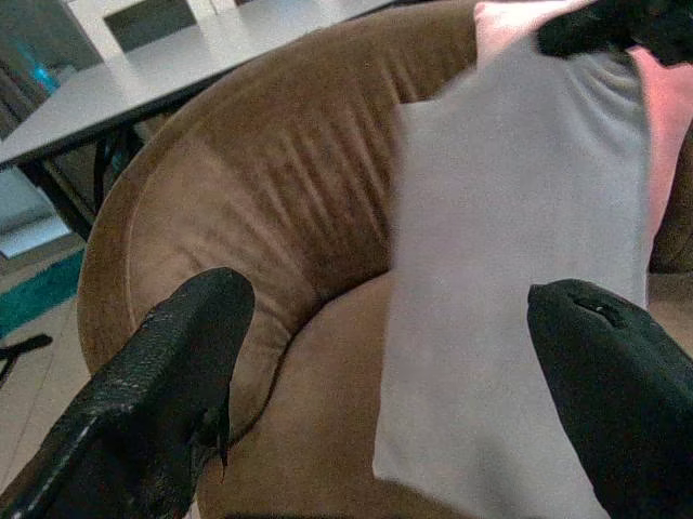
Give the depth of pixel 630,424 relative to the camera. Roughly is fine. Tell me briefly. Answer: The camera is 0.07 meters from pixel 630,424.
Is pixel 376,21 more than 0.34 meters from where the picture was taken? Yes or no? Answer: yes
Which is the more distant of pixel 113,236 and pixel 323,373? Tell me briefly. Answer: Pixel 323,373 is further away.
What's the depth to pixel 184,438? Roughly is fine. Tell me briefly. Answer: 0.07 meters.
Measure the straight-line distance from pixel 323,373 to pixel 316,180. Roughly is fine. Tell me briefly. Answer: It comes to 0.29 meters.
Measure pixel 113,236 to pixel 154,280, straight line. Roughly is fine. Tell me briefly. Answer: It's about 0.08 meters.
